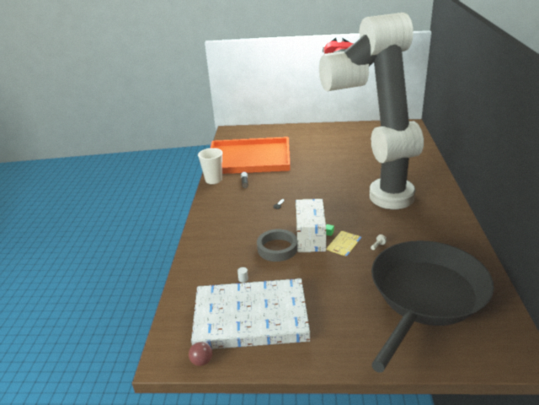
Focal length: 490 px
How wide is the box located at <311, 225>, for grasping purposes in centimeters? Just the number.
Answer:
6.6
How wide is the ball, for grasping purposes in centimeters? Just the number.
Answer:
4.1
How much does the book measure along its longest side in centimeters? Just the number.
Answer:
22.2
Give the depth of the ball relative to the camera. In centimeters, please. Just the number.
Answer:
88.3
Identify whichever of the cup and the box located at <311, 225> lies farther from the camera.
Answer:
cup
